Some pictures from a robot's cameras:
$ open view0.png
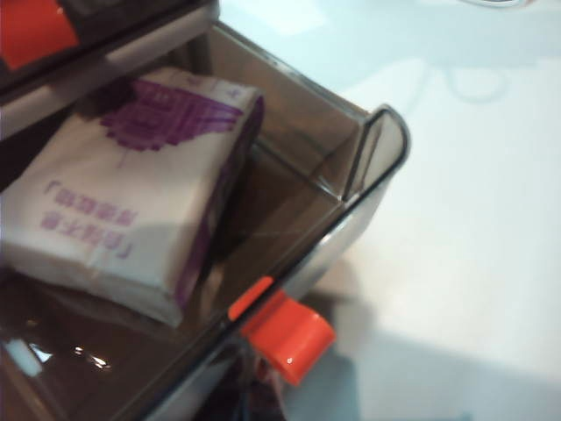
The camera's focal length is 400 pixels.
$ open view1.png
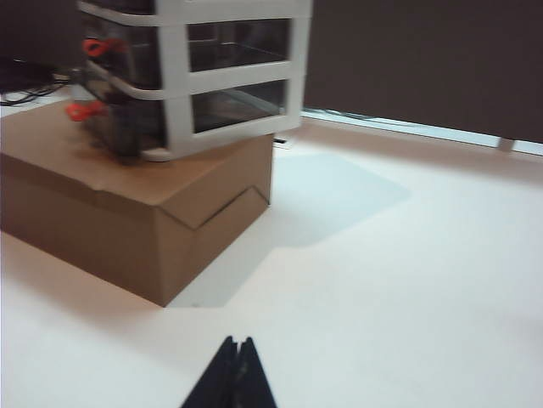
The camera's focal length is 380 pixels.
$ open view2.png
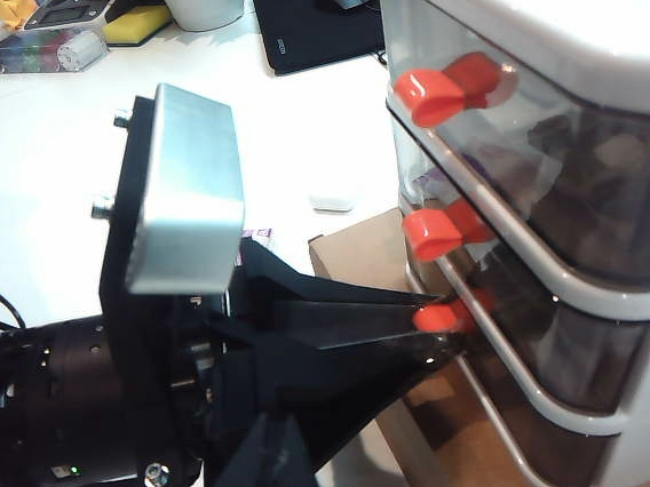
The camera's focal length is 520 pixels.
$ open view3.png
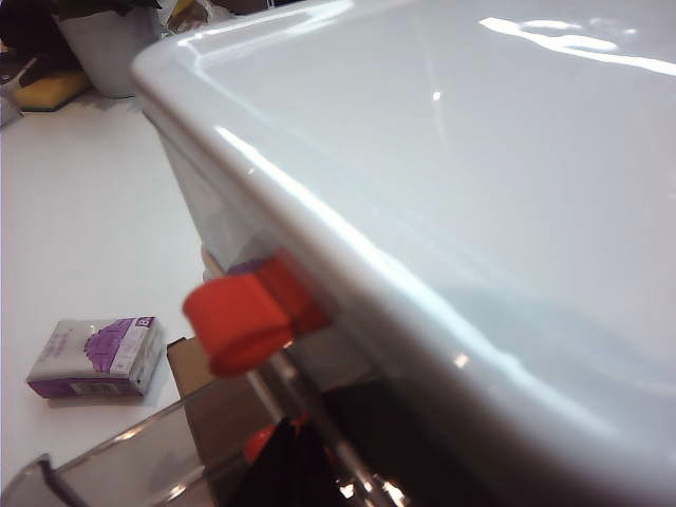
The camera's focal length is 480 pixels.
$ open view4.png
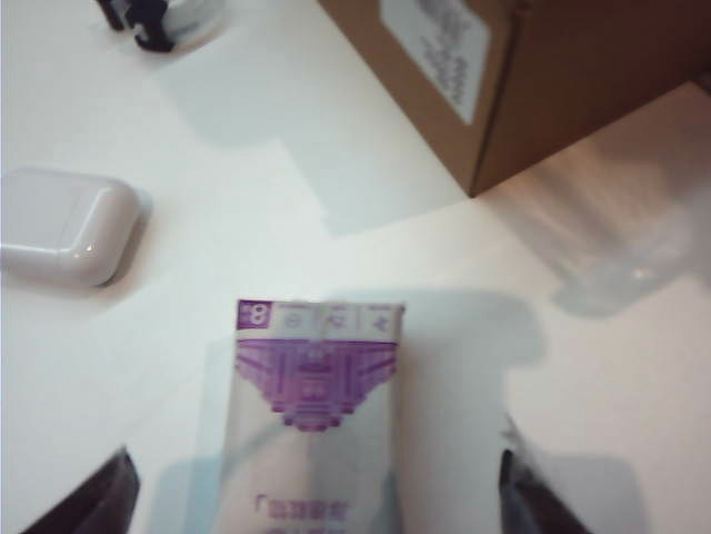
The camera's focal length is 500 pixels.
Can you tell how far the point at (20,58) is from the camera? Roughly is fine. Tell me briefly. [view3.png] Looks like 871 mm.
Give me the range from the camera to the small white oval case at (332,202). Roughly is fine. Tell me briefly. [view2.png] Approximately 453 mm.
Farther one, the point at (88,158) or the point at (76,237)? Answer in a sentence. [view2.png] The point at (88,158) lies farther out.
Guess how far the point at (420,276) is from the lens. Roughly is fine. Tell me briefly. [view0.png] About 235 mm.
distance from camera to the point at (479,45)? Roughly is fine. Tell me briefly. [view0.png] Estimated at 359 mm.
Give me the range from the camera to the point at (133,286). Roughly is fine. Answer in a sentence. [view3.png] It's roughly 432 mm from the lens.
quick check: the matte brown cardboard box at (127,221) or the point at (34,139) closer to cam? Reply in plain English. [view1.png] The matte brown cardboard box at (127,221), by the look of it.
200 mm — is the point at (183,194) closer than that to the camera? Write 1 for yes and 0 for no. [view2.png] 1
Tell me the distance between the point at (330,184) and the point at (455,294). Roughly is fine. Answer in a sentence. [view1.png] It comes to 203 mm.
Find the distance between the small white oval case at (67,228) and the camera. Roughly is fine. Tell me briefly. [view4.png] Around 181 mm.
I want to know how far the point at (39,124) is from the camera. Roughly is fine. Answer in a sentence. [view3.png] It's 759 mm away.
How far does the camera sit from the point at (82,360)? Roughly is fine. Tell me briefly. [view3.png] Looks like 324 mm.
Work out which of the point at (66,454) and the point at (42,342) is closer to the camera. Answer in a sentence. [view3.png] I'd say the point at (66,454).
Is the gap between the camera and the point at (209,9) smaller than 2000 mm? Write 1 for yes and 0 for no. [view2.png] 1
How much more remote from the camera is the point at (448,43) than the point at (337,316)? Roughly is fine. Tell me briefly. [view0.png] Roughly 139 mm.
